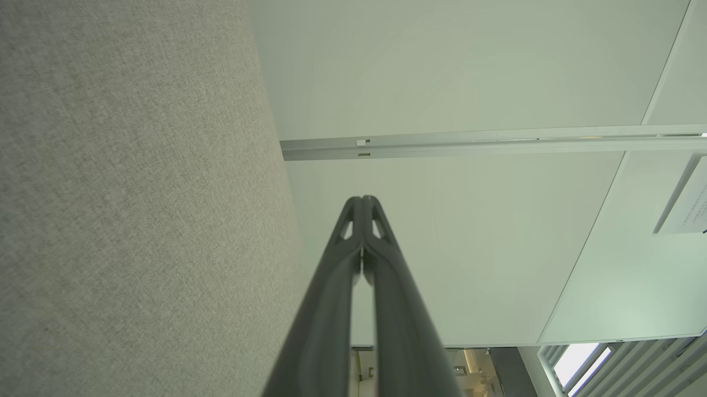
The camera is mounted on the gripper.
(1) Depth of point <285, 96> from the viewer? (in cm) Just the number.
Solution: 68.7
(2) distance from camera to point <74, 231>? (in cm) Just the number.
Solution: 12.3
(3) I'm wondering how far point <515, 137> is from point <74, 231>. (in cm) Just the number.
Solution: 81.0
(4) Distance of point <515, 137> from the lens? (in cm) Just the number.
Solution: 69.7
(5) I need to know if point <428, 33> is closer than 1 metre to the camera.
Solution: yes
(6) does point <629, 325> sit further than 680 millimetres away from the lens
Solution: yes
